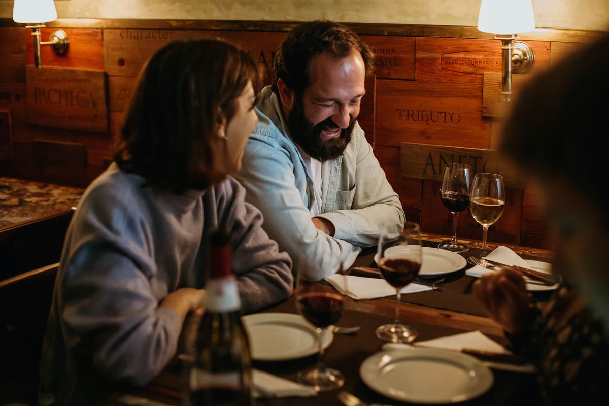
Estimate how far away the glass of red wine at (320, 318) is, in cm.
122.8
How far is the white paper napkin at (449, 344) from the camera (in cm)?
135.1
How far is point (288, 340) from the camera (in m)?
1.37
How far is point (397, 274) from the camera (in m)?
1.44
